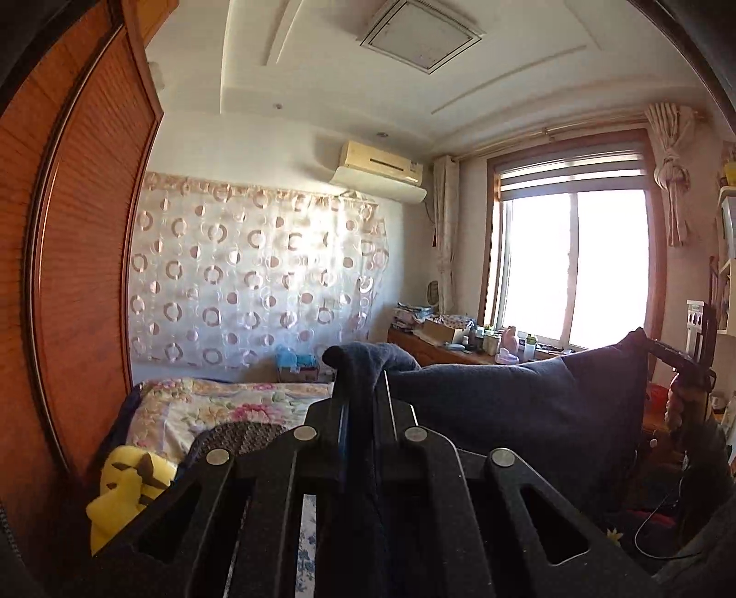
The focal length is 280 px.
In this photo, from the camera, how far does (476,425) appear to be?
117 mm

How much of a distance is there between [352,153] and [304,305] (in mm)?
1305

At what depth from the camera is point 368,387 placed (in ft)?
0.363

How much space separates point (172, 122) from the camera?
1.500 meters

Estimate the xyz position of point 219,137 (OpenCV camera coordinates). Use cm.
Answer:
(-110.5, -134.8, 171.2)

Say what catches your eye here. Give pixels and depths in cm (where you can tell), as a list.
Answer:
- window (571, 272)
- dark navy garment (529, 414): 12.5 cm
- yellow plush toy (124, 488)
- bed (221, 400): 119.7 cm

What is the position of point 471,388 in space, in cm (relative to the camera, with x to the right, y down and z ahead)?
(5.4, 3.8, 12.9)

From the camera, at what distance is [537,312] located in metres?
1.762

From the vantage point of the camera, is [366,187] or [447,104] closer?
[447,104]

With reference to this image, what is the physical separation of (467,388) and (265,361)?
215.1 cm

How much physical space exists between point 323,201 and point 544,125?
183.3cm

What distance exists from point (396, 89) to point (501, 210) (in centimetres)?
126.3

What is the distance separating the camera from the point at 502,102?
1.407 meters

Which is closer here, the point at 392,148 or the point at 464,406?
the point at 464,406

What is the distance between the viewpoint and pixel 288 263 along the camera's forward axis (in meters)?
2.096

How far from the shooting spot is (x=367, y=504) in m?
0.090

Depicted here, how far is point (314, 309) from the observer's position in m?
2.233

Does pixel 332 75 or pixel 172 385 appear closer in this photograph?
pixel 172 385
